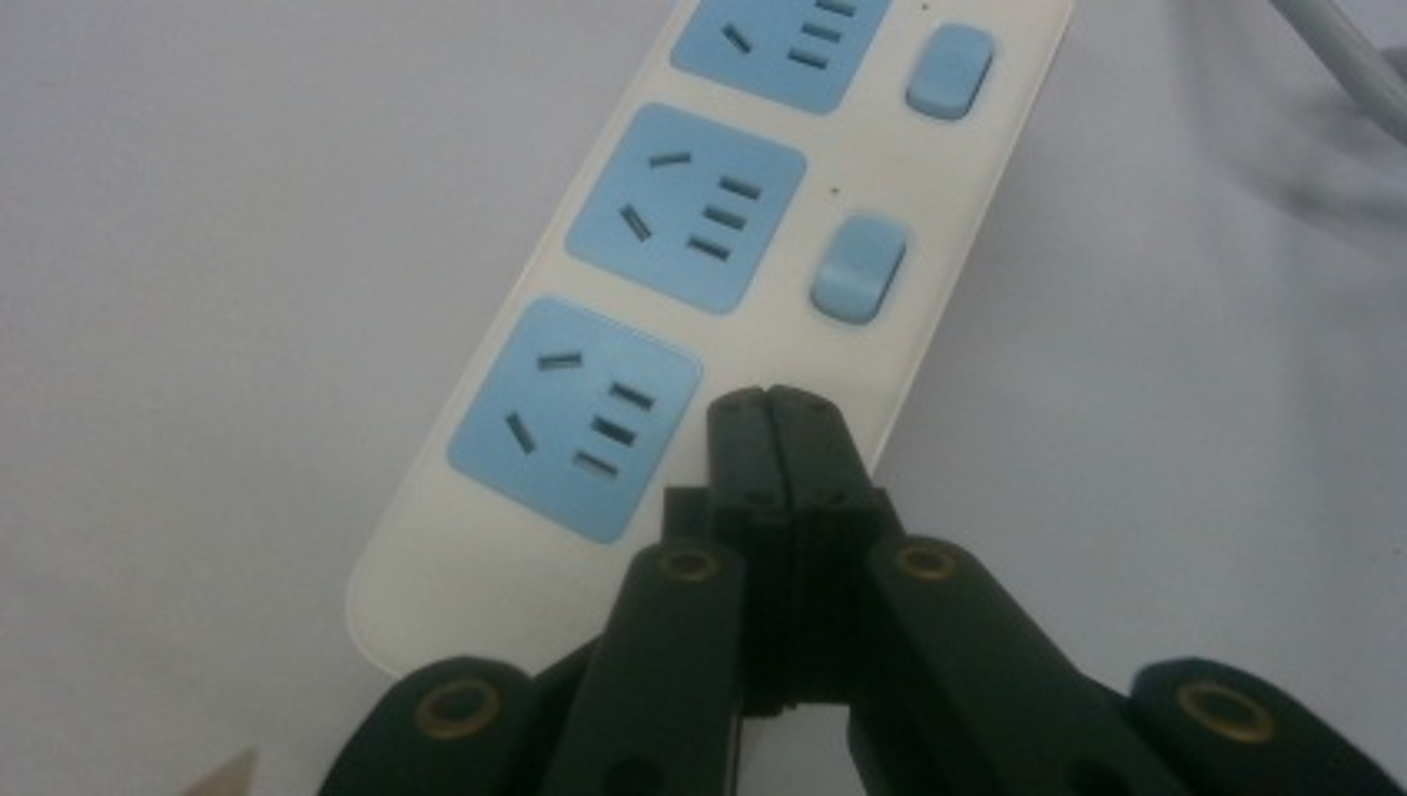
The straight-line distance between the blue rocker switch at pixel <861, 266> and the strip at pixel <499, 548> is eight centimetres.
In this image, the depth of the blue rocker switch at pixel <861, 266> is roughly twelve centimetres.
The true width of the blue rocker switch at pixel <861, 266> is one centimetre.
